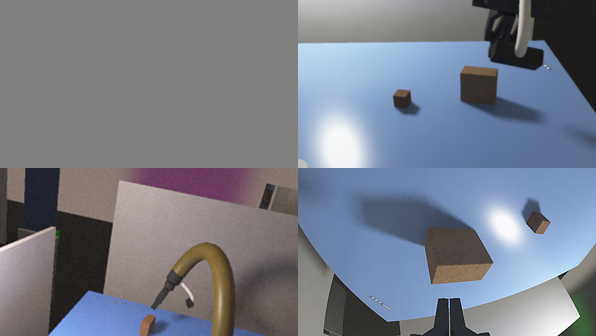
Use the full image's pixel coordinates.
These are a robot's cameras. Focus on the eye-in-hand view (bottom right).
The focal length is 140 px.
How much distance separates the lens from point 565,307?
0.57m

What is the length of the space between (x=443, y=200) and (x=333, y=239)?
153 millimetres

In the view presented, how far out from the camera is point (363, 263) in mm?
188

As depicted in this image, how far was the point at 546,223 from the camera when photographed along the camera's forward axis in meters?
0.18

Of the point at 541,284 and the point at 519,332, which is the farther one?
the point at 541,284

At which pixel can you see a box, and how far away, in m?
(455, 255), 0.144 m

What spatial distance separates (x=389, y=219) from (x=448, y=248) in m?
0.08

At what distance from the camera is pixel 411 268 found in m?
0.22

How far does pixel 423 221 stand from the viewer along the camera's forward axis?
16.2 centimetres

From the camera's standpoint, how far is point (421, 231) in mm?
172

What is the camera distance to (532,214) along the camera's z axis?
0.19 meters

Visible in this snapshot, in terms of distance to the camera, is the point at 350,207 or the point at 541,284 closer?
the point at 350,207

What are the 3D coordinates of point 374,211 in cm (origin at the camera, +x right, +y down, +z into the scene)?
(-7.9, -4.4, 13.6)

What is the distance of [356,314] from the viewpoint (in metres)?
2.10

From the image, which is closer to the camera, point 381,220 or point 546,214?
point 381,220

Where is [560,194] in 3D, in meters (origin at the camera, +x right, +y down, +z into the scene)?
(0.197, -0.098, 0.170)

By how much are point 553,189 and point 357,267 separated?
1.097ft

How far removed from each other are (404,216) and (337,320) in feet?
5.80

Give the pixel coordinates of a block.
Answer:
(537, 223)
